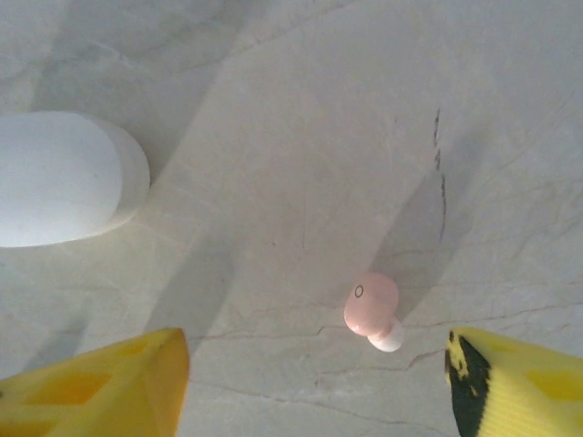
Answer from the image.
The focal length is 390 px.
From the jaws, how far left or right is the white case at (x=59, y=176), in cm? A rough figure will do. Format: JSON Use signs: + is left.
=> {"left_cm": 8}
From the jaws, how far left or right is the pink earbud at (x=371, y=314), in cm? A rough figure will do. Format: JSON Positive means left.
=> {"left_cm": -2}
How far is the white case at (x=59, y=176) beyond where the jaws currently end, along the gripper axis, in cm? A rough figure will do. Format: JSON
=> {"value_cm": 4}
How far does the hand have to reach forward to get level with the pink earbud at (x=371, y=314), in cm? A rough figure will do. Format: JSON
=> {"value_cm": 3}
